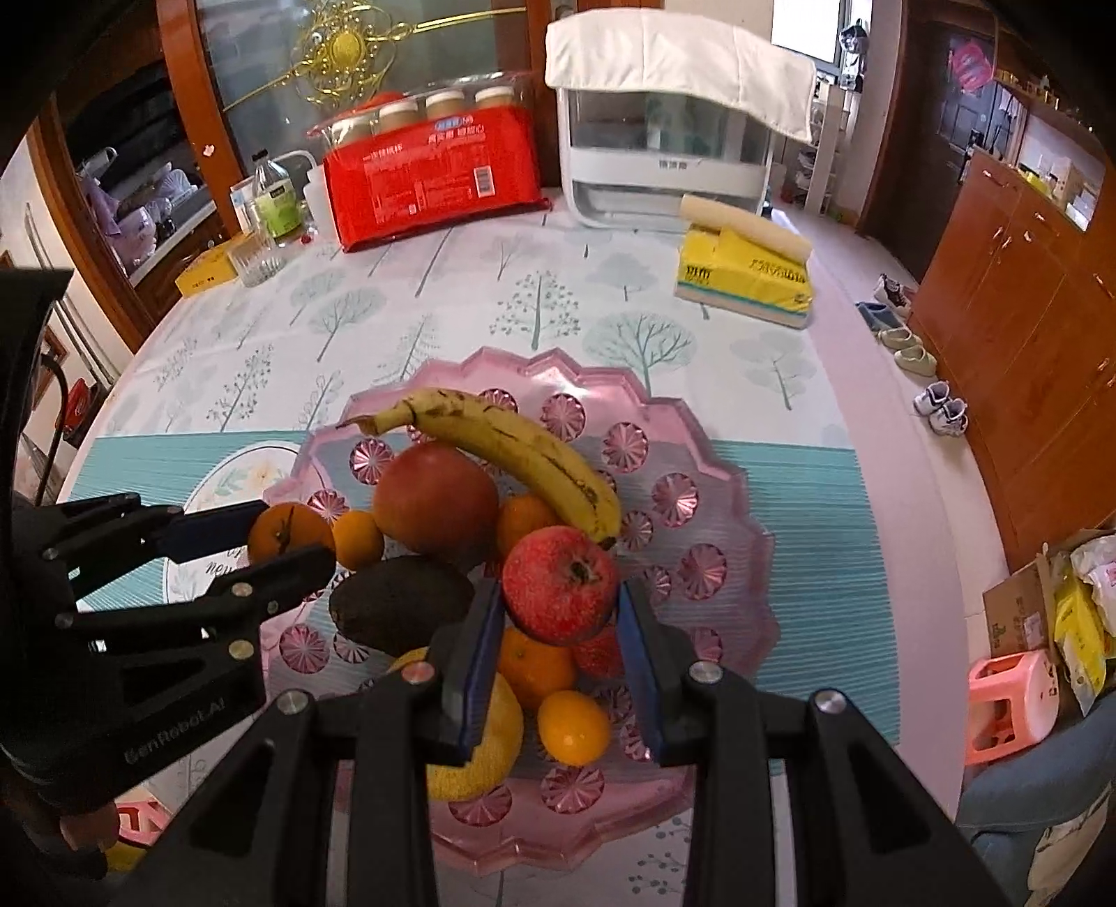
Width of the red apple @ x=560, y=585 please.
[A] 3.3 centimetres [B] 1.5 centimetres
A
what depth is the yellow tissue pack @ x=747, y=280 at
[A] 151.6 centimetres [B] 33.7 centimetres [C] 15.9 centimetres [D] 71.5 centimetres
B
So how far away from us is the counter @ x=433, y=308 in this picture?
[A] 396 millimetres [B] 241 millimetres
A
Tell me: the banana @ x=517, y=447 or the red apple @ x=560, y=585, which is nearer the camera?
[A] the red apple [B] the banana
A
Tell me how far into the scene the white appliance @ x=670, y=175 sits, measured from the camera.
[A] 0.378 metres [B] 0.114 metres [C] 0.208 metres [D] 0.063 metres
A
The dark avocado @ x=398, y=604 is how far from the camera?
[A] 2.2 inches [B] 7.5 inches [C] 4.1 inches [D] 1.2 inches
B
